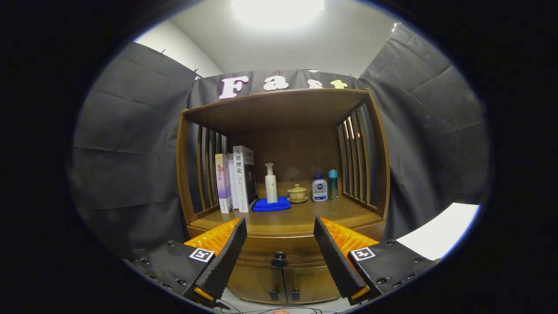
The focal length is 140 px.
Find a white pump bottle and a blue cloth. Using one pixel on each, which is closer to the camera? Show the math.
White pump bottle: pixel (270, 178), depth ≈ 54.6 cm
Blue cloth: pixel (281, 205), depth ≈ 48.4 cm
Depths: 48.4 < 54.6
Closer: blue cloth
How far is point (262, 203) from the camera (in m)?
0.51
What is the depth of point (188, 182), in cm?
34.2
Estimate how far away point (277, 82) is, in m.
1.25
